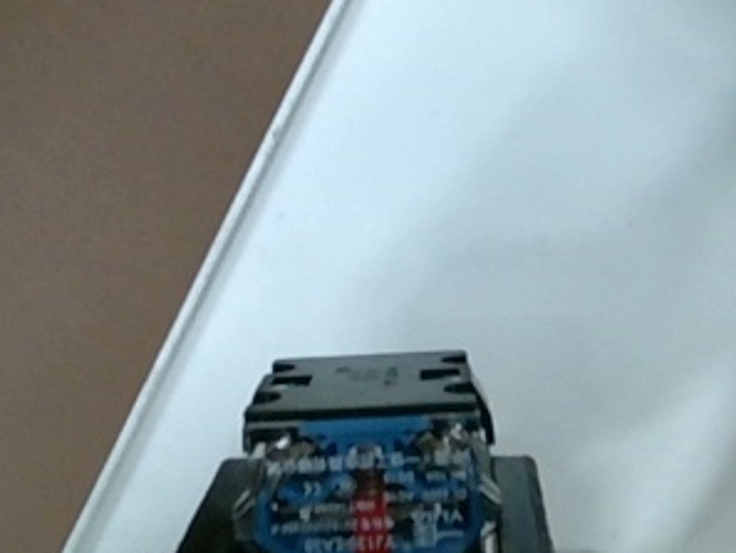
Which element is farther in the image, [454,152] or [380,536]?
[454,152]

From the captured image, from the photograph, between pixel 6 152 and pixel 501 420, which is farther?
pixel 6 152

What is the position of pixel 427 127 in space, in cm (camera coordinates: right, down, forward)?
(1.2, -3.1, 19.6)

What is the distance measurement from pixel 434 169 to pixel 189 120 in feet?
0.740

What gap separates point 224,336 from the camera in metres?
0.208

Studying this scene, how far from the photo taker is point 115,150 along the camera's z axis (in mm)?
409

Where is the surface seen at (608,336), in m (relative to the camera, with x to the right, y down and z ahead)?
(0.058, 0.014, 0.231)

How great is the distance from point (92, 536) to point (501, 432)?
9.5 centimetres

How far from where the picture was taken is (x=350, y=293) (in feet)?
0.690

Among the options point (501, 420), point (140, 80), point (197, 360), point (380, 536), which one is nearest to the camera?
point (380, 536)

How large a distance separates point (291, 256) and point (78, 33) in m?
0.241

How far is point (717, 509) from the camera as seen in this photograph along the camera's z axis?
23.4 centimetres

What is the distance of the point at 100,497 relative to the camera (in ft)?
0.738

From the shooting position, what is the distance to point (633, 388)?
23.5cm

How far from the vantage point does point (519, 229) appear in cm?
21.7

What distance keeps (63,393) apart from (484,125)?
29.6 cm

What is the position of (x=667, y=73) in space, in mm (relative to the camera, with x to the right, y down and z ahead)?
(66, -44, 202)

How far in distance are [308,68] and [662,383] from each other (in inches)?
4.62

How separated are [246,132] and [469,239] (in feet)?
0.690

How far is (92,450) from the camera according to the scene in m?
0.441

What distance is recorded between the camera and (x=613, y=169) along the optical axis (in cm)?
21.4

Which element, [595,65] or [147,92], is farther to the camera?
[147,92]

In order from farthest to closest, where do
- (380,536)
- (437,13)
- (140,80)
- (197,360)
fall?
(140,80) → (197,360) → (437,13) → (380,536)
